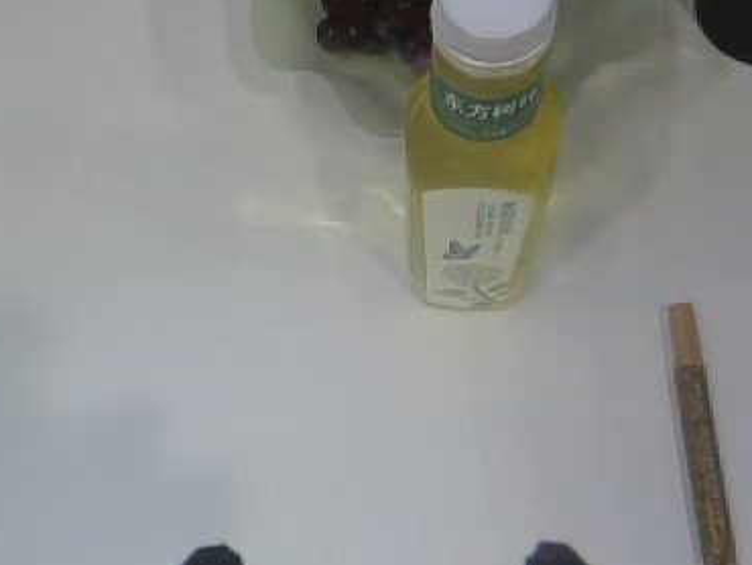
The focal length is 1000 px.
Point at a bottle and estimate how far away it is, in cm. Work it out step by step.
Position in the image: (486, 118)
Edge pixels: (407, 124), (561, 124)
Apparent size = 561 - 407 = 154 px
Real size ≈ 5.8 cm
Depth = focal length · real size / apparent size = 1000 · 5.8 / 154 = 37.7 cm
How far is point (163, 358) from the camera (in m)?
0.497
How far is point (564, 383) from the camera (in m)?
0.481
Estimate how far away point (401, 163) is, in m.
0.528
